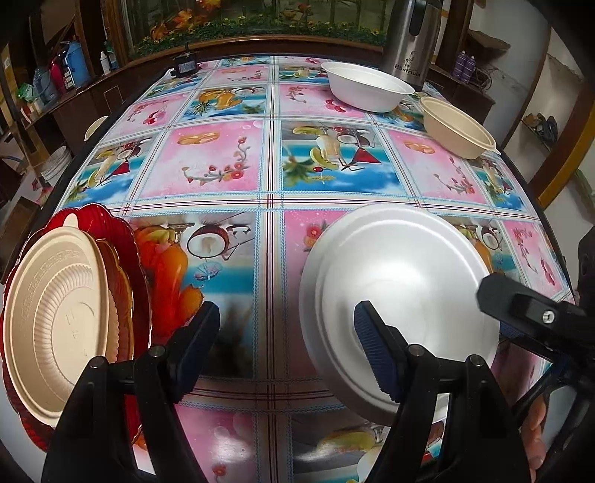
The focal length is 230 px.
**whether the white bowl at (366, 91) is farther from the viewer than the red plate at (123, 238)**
Yes.

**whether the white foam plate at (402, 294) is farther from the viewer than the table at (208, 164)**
No.

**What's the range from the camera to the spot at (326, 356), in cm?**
9.0 centimetres.

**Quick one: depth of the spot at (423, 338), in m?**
0.126 metres.

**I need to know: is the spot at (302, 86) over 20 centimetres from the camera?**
Yes.

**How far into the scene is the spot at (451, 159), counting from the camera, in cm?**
25.2 centimetres.

